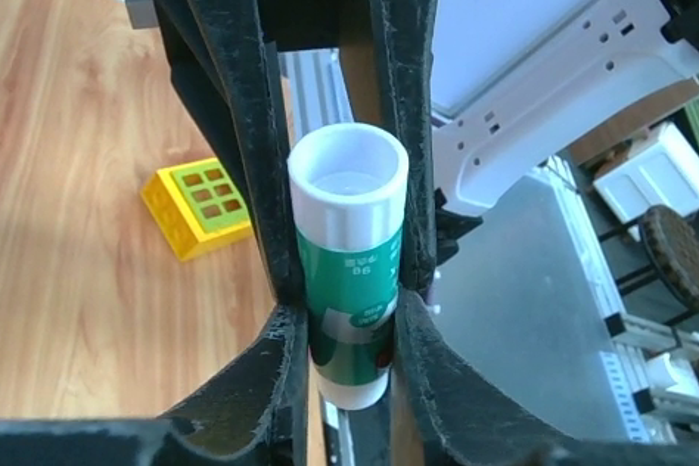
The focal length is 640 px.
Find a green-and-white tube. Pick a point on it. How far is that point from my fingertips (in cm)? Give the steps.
Where the fingertips would meet: pixel (355, 302), depth ≈ 14.9 cm
Green-and-white tube: pixel (347, 161), depth ≈ 10.6 cm
Ahead = object depth - fingertip depth = 10.6 - 14.9 = -4.3 cm
Right of the fingertips ≈ -0.1 cm
Down from the fingertips ≈ -2.8 cm
Straight-line distance = √(ahead² + right² + down²) = √((-4.3)² + (-0.1)² + (-2.8)²) = 5.1 cm
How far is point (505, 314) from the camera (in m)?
0.73
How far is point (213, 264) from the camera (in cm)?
49.9
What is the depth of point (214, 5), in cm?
11.0
